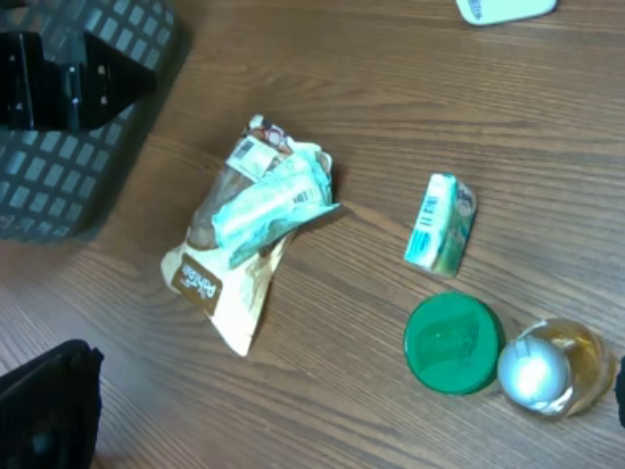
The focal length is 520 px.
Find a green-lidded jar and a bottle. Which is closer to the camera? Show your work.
Green-lidded jar: pixel (452, 342), depth ≈ 33.6 cm
Bottle: pixel (555, 364), depth ≈ 23.4 cm
Depths: 23.4 < 33.6
Closer: bottle
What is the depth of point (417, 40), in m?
0.542
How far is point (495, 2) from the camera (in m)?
0.474
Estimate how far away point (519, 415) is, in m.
0.379
